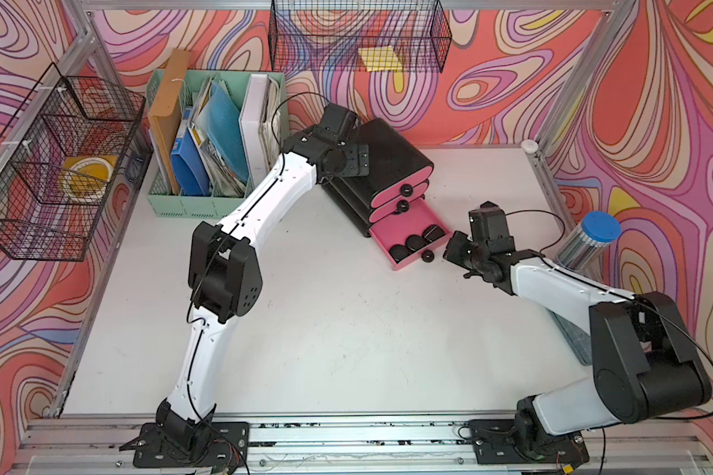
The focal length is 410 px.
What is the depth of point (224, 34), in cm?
99.1
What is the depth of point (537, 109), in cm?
117.1
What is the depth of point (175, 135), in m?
0.942
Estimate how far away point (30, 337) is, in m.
0.789
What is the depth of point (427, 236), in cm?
100.2
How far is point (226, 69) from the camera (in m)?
1.064
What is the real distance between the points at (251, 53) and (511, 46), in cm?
64.8
